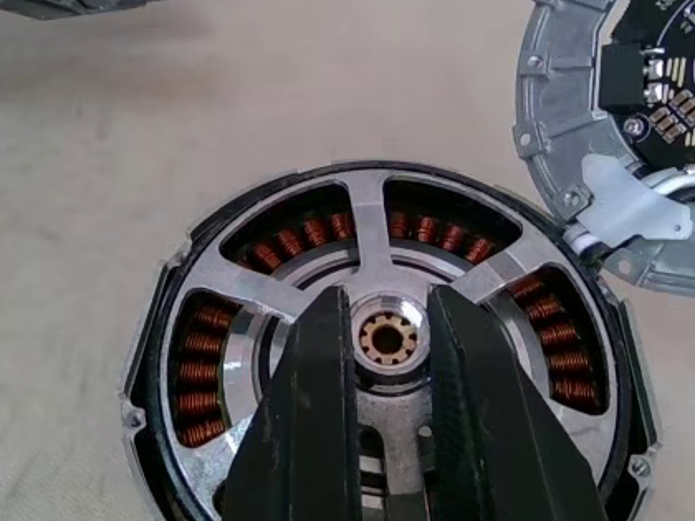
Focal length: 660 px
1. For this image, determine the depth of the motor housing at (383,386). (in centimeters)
Around 10.3 cm.
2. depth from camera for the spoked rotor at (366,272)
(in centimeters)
Around 10.8 cm.
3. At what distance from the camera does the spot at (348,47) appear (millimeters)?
Around 213 mm.
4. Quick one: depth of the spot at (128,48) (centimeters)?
Around 20.9 cm.
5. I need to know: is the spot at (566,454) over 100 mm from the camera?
Nope.
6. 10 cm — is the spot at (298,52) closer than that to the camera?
Nope.
